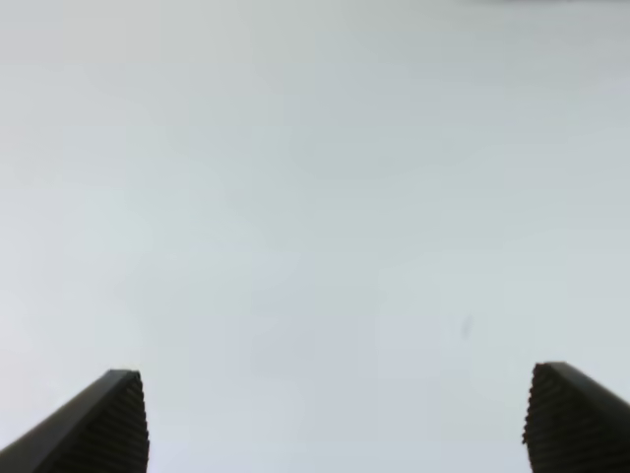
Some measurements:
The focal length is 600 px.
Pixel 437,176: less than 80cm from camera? yes
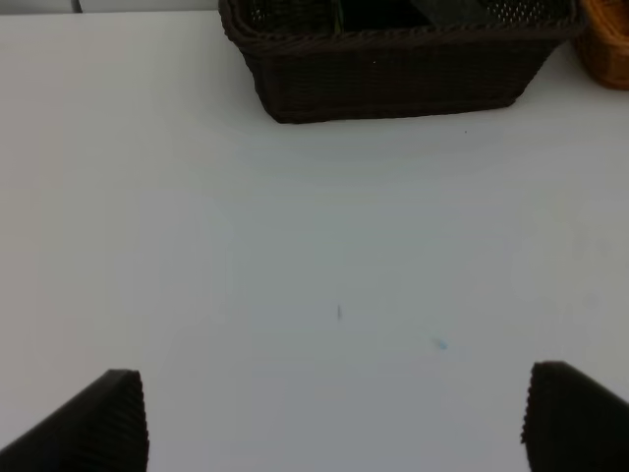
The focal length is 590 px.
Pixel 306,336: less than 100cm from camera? yes
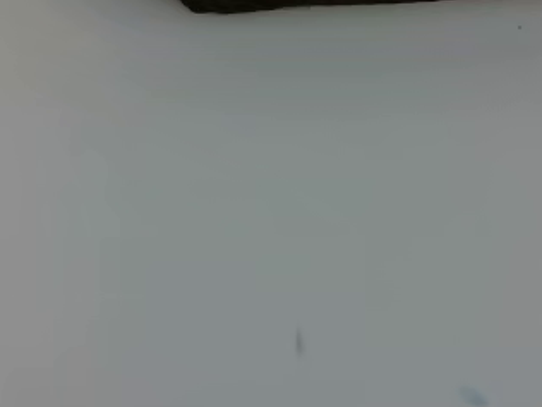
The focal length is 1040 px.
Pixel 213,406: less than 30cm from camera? no
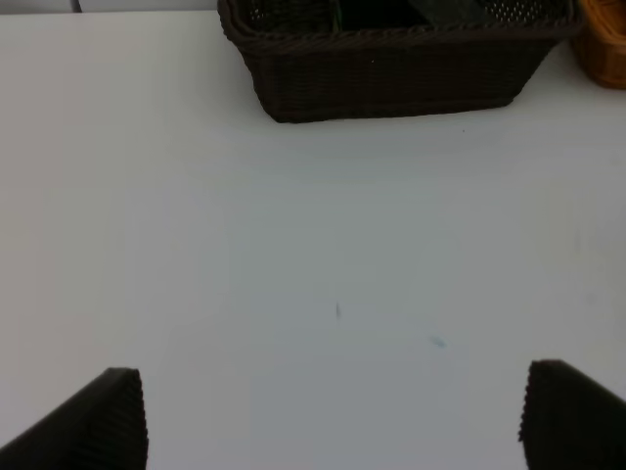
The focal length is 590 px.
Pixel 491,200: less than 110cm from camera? yes
